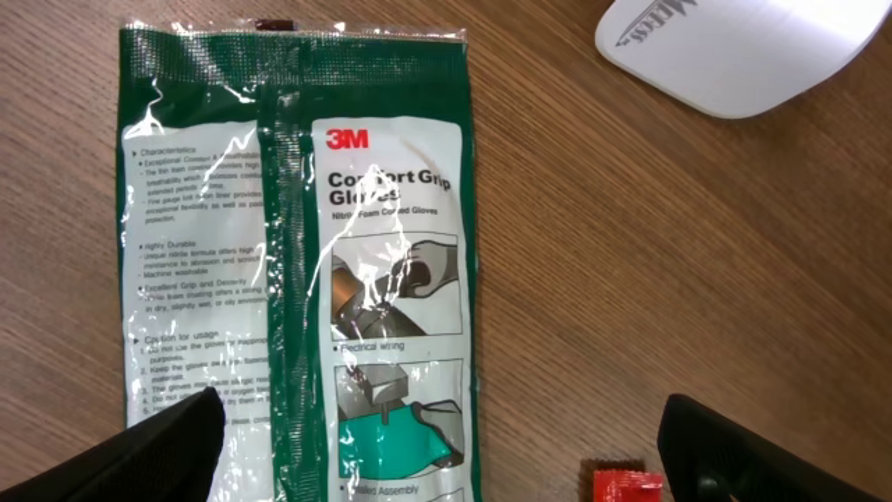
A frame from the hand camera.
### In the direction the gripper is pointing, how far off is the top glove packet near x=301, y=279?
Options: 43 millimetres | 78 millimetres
78 millimetres

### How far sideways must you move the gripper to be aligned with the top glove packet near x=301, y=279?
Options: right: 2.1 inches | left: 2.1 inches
left: 2.1 inches

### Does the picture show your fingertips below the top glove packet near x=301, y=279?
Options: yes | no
yes

